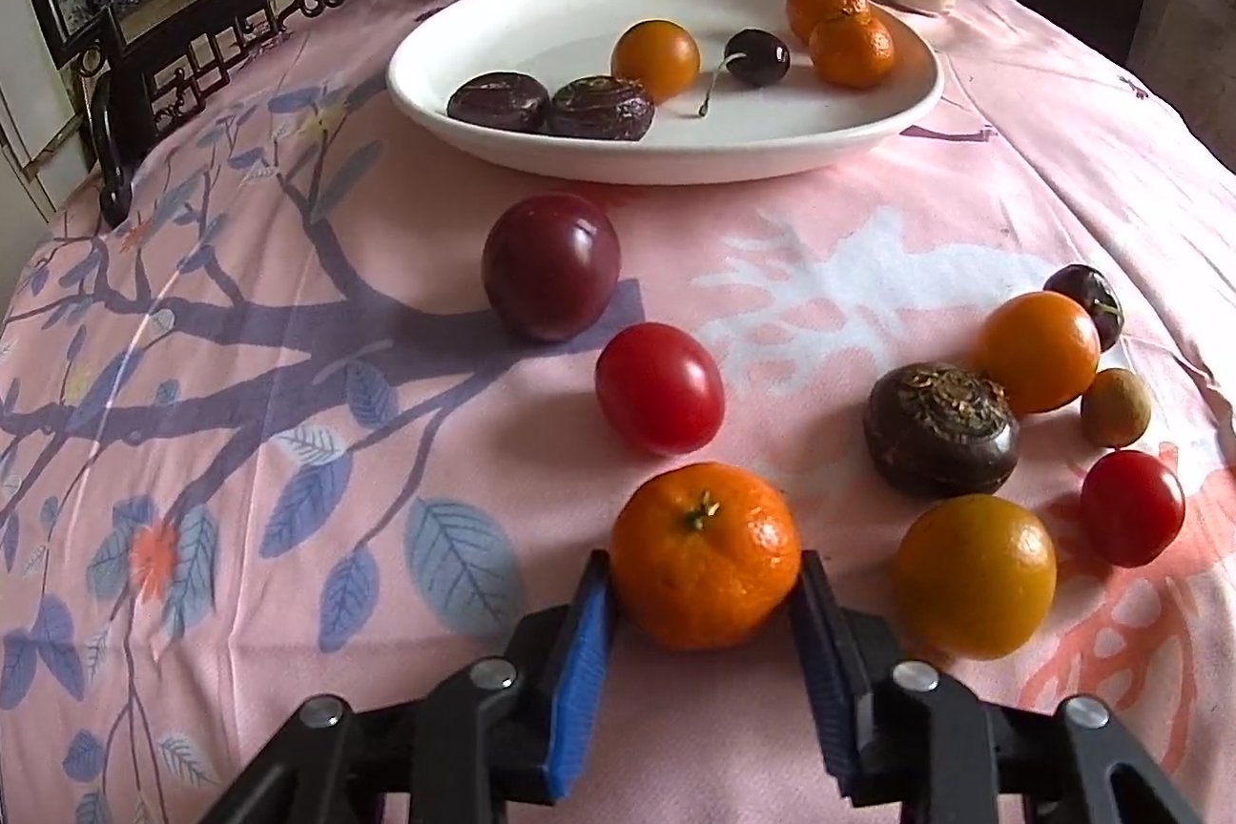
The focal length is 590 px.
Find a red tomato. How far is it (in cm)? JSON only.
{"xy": [658, 388], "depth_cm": 13.1}
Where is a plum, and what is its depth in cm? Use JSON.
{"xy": [552, 264], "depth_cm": 14.4}
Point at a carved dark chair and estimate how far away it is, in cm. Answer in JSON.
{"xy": [318, 1], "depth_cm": 27.4}
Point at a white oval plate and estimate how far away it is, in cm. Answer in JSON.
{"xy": [662, 154], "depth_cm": 16.2}
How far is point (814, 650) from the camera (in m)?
0.092
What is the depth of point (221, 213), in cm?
20.3
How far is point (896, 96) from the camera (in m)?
0.225
